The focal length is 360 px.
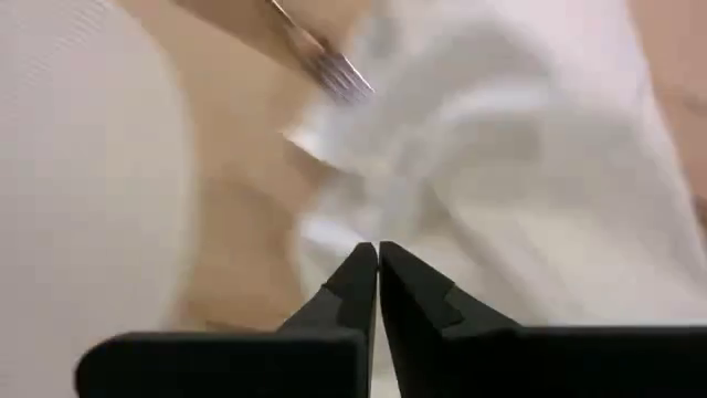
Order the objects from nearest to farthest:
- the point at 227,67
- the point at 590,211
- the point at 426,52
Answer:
the point at 590,211
the point at 426,52
the point at 227,67

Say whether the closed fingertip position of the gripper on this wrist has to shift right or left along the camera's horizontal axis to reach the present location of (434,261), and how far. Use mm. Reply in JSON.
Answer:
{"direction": "right", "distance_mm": 43}

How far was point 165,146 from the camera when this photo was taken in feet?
0.93

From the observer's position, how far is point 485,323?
0.198ft

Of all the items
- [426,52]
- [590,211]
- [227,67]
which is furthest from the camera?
[227,67]

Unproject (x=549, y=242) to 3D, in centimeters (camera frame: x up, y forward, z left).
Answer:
(-2.8, 22.0, -12.1)

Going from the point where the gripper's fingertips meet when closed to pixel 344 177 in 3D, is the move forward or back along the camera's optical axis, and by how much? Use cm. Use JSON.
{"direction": "forward", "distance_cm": 14.2}

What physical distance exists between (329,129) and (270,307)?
0.13 meters

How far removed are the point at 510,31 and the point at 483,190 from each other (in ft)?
0.35

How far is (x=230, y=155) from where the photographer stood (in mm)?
271

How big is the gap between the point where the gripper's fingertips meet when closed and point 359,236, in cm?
13.7

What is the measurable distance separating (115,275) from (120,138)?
0.365 feet

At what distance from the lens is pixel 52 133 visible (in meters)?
0.31

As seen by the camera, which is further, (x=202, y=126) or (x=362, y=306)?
(x=202, y=126)

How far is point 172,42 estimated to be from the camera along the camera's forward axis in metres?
0.29

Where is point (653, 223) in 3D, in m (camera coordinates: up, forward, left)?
(-0.016, 0.209, -0.177)

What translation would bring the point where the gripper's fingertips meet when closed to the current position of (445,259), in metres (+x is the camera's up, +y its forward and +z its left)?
(-0.022, 0.123, -0.050)

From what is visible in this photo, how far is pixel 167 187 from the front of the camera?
11.06 inches

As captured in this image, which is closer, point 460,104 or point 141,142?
point 460,104

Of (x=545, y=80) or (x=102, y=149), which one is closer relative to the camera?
(x=545, y=80)

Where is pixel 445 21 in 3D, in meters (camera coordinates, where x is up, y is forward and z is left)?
(0.119, 0.244, -0.063)

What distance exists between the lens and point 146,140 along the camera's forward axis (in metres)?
0.29

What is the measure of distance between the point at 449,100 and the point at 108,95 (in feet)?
0.91

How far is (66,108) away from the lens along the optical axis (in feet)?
1.01

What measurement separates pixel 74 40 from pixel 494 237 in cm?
38.1

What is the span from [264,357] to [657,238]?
0.838ft

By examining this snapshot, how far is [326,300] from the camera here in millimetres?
69
